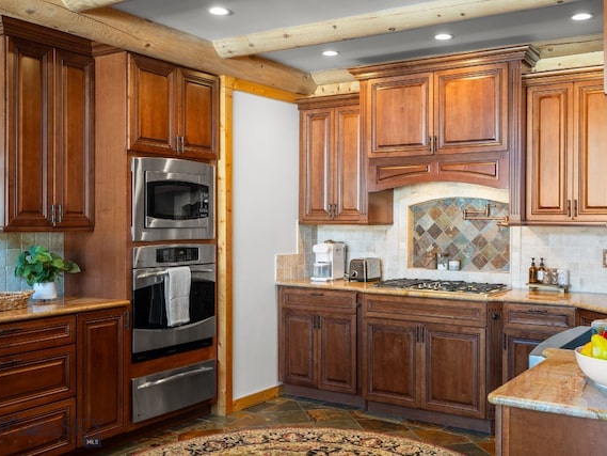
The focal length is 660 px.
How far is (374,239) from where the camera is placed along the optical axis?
5.82 m

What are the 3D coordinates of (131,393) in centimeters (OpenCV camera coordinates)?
(-112, 108, 429)

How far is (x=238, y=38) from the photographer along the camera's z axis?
15.4 ft

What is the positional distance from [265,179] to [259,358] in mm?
1466

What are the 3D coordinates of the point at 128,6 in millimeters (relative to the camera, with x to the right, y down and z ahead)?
(-1068, -1348, 4023)

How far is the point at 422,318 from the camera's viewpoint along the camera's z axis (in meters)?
4.77

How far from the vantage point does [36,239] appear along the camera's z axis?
4420 mm

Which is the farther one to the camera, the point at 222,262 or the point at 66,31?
the point at 222,262

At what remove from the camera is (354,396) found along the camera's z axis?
5196 millimetres

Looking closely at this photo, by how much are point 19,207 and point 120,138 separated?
0.76 meters

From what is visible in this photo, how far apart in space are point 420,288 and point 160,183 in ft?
6.75

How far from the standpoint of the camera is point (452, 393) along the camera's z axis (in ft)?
15.3

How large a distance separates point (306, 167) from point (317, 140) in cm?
25

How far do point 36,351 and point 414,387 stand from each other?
8.56ft

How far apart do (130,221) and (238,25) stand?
1493mm

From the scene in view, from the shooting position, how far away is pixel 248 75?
5096 mm

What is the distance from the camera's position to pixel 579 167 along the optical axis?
14.6 feet

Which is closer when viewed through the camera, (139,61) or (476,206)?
(139,61)

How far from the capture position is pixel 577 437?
1.96 meters

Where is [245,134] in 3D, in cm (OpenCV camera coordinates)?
(-46, -75, 523)

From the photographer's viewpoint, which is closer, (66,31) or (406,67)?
(66,31)
